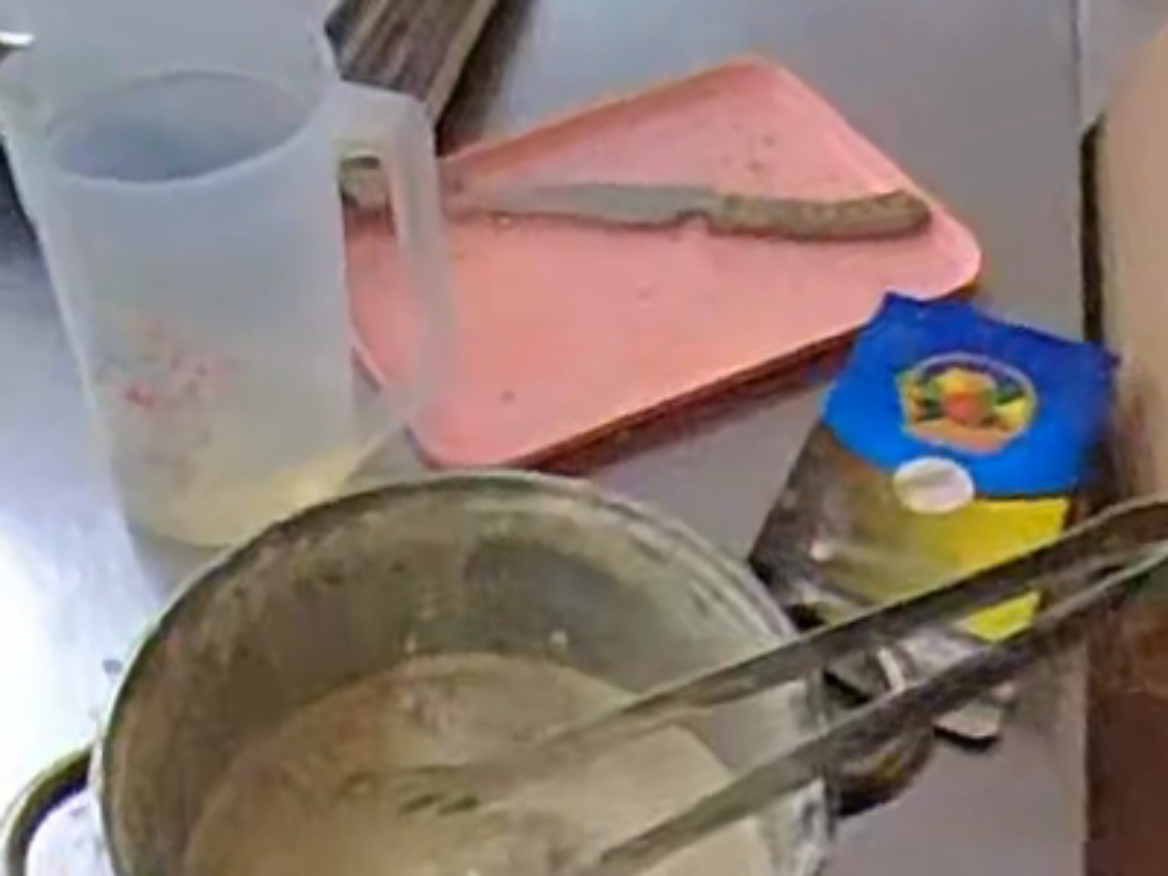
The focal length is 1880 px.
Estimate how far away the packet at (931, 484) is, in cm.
80.8
